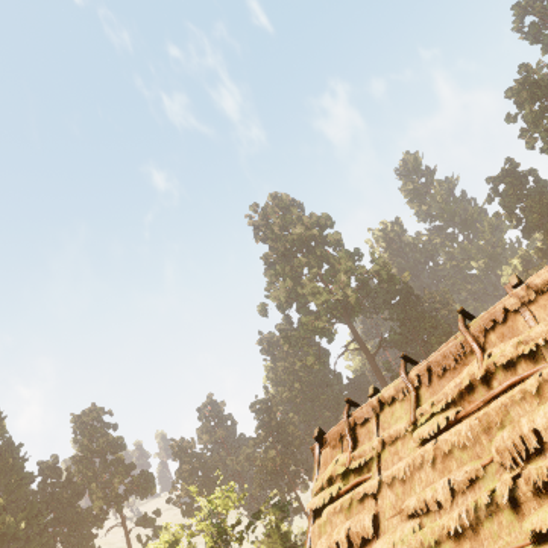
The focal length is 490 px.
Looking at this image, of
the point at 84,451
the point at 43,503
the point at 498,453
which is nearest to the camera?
the point at 498,453

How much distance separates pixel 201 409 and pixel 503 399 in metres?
73.4

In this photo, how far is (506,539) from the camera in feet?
20.4

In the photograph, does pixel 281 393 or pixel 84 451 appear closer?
pixel 84 451

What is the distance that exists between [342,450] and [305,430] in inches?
2459

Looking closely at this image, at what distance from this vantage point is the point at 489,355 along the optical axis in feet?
29.6

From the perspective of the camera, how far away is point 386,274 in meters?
63.9

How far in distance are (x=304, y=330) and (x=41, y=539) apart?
128 ft

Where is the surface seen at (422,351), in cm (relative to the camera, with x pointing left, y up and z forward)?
(-1922, -1017, 6166)

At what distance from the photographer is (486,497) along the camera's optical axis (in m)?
6.67

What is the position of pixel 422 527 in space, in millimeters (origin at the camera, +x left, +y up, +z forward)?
(-2420, -4126, 7593)

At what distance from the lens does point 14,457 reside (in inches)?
2120

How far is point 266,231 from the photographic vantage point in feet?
255

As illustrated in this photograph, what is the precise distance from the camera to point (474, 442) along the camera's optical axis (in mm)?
7743

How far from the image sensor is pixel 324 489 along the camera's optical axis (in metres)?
10.8

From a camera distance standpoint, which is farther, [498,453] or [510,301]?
[510,301]

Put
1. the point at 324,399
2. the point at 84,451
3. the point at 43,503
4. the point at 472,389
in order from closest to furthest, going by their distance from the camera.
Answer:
the point at 472,389 < the point at 43,503 < the point at 84,451 < the point at 324,399

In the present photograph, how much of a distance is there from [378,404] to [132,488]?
5777cm

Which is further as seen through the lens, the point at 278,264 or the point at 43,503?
the point at 278,264

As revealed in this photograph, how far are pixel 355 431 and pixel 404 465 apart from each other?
2602 millimetres

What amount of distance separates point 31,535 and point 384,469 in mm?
56811

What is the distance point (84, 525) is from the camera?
188 ft

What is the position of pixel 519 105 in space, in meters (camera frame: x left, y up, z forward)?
(-32.74, 22.06, 65.51)
